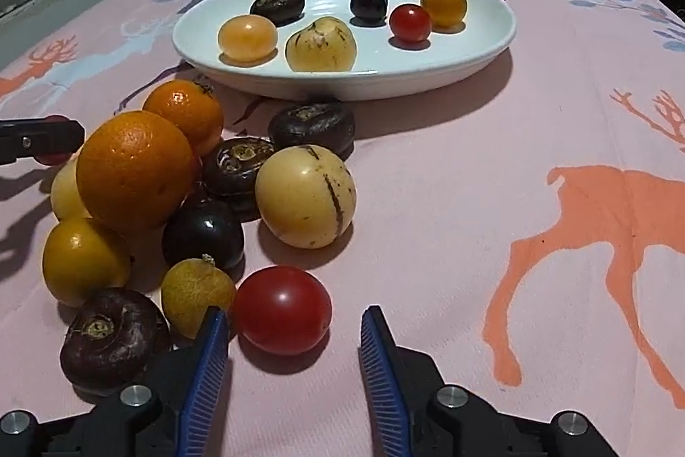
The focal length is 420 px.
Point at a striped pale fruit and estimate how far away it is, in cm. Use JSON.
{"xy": [306, 193], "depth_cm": 14.9}
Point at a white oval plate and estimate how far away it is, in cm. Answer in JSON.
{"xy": [392, 80], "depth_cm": 19.5}
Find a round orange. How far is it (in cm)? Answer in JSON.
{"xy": [133, 168], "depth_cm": 13.5}
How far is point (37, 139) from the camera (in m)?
0.186
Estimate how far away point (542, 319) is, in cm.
12.5
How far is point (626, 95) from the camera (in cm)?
21.6
